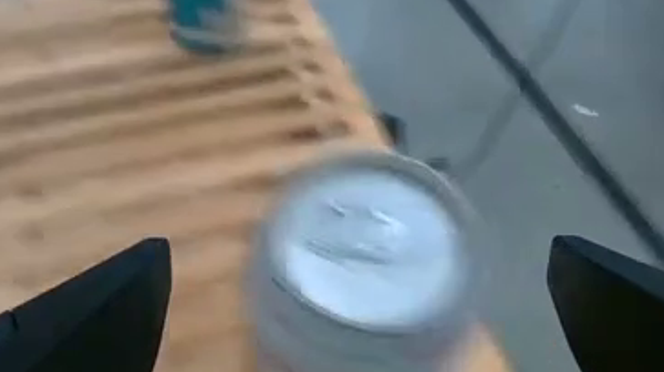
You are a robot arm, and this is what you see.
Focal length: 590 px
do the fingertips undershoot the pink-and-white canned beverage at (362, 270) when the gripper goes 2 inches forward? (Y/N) N
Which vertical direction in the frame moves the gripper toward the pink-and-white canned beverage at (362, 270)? Down
